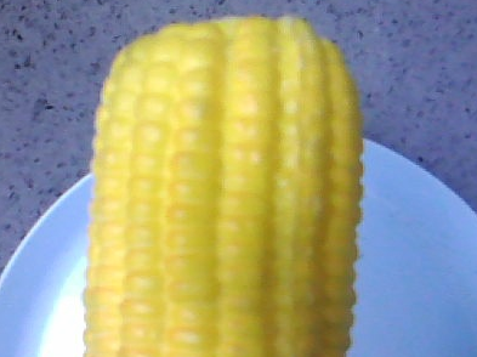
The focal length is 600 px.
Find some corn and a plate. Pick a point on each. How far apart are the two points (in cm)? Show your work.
Corn: at (228, 145), depth ≈ 8.6 cm
Plate: at (453, 347), depth ≈ 19.6 cm
Difference in the image plane ≈ 8.9 cm
Depth difference = 19.6 − 8.6 = 11.0 cm
Straight-line distance = √(difference in the image plane² + depth difference²) = √(8.9² + 11.0²) = 14.1 cm
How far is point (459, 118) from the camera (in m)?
0.213
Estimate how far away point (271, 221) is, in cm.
8.5
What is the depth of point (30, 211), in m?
0.230
